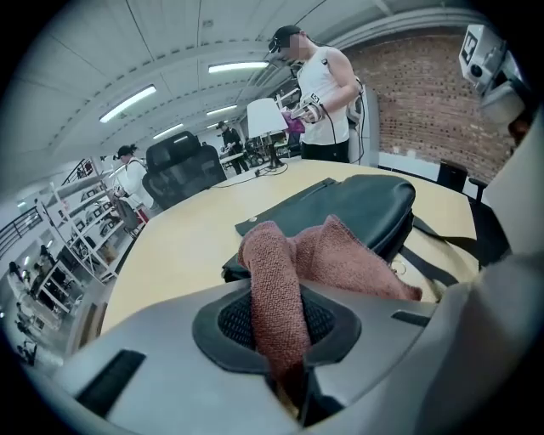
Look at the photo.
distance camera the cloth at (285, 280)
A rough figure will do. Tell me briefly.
The cloth at (285, 280) has a depth from the camera of 8 centimetres.
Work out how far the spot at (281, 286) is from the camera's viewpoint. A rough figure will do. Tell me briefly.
The spot at (281, 286) lies at roughly 8 centimetres from the camera.
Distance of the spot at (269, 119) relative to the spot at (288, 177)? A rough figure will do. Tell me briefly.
The distance from the spot at (288, 177) to the spot at (269, 119) is 34 centimetres.
